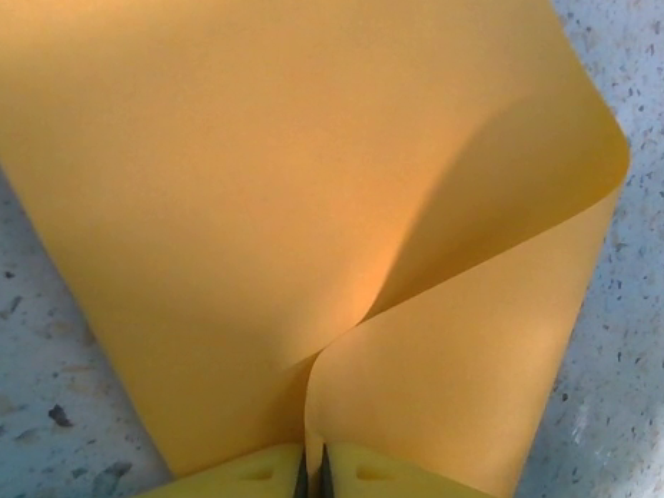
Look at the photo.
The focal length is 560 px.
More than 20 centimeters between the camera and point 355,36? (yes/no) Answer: no
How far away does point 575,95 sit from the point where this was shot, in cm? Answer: around 11.8 centimeters
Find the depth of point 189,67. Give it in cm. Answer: around 7.3 centimeters
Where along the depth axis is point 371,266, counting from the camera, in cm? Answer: around 9.4 centimeters
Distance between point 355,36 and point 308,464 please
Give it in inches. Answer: around 2.6 inches
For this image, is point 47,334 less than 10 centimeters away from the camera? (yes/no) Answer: yes
